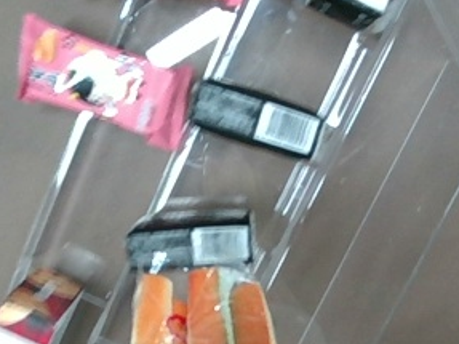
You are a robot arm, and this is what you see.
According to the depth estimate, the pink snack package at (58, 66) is 413 millimetres from the camera.
